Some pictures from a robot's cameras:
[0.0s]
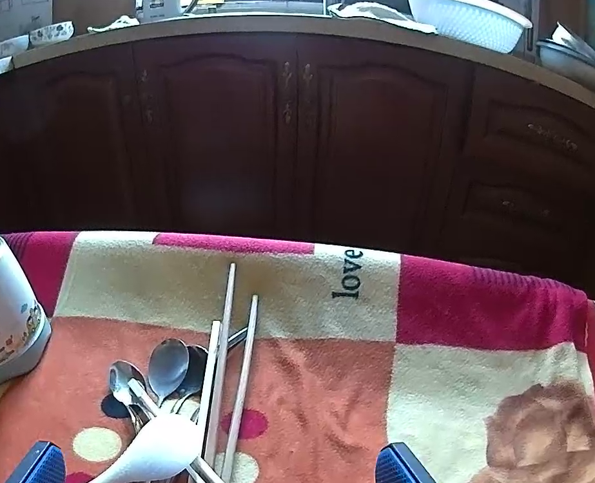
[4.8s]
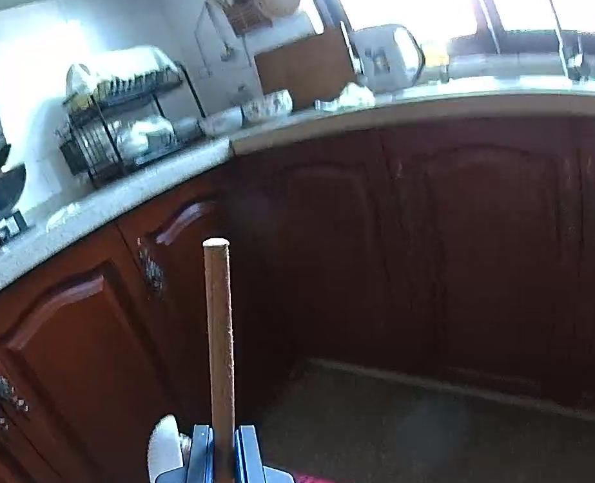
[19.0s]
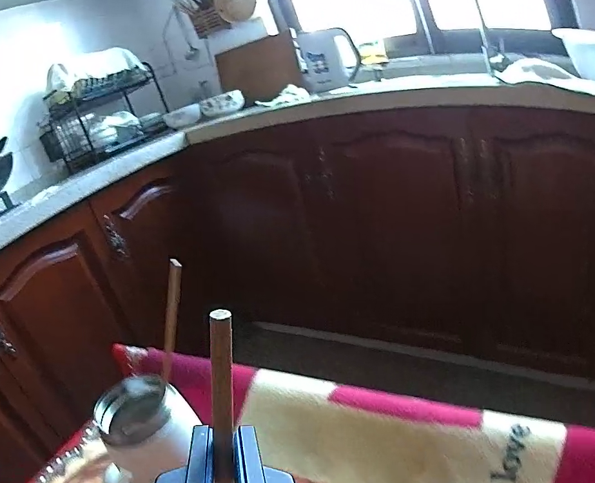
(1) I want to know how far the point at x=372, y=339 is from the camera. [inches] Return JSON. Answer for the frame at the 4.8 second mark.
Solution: {"result_in": 42.7}
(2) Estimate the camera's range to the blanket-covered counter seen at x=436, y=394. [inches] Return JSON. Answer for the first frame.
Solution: {"result_in": 12.2}
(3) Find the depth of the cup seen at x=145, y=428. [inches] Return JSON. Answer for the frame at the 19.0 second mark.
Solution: {"result_in": 11.6}
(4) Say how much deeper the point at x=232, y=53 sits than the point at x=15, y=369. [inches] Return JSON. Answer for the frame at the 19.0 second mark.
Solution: {"result_in": 34.1}
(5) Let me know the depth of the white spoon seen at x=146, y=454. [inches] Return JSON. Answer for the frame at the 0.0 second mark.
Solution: {"result_in": 8.5}
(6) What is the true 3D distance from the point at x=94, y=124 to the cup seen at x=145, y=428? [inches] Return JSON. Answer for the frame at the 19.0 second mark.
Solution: {"result_in": 51.0}
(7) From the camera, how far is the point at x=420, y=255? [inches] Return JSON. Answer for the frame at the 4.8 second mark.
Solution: {"result_in": 35.2}
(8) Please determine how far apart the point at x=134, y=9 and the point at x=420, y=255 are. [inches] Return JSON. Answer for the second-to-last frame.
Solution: {"result_in": 59.5}
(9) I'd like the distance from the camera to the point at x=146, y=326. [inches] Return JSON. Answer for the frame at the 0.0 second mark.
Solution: {"result_in": 13.6}
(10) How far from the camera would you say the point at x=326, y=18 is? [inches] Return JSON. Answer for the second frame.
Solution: {"result_in": 53.2}
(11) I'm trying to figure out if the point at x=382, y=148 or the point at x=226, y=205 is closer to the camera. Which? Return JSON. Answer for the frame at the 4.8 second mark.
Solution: {"result": "point at x=382, y=148"}
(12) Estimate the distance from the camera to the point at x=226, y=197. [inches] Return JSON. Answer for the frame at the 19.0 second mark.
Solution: {"result_in": 48.1}
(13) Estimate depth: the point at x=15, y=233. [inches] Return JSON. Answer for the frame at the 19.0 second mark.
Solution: {"result_in": 28.1}
